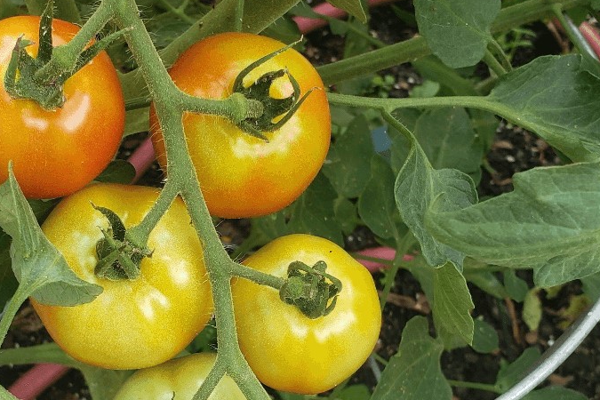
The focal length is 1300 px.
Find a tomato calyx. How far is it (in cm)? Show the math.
Position in the image: (264, 100)
Endpoints: (261, 138), (273, 52)
Size in pixels = sqrt((273 - 261)^2 + (138 - 52)^2) = 87 px
Real size ≈ 2.6 cm
Distance from the camera = focal length * real size / size in pixels = 1300 * 2.6 / 87 = 38.9 cm
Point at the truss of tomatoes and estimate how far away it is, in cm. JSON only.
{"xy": [178, 300], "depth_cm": 41.4}
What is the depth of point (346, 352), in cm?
43.6
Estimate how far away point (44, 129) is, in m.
0.391
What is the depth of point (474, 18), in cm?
44.5
